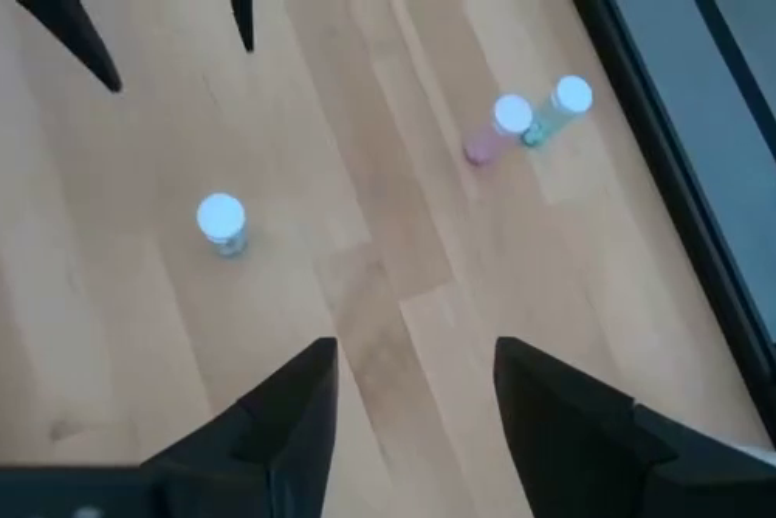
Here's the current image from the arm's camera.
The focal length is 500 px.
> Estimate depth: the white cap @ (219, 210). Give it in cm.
28.4 cm.
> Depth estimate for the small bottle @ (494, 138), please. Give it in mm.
342 mm.
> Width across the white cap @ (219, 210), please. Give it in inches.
1.0 in.
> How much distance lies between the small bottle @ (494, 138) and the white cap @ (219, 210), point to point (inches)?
7.5 in.
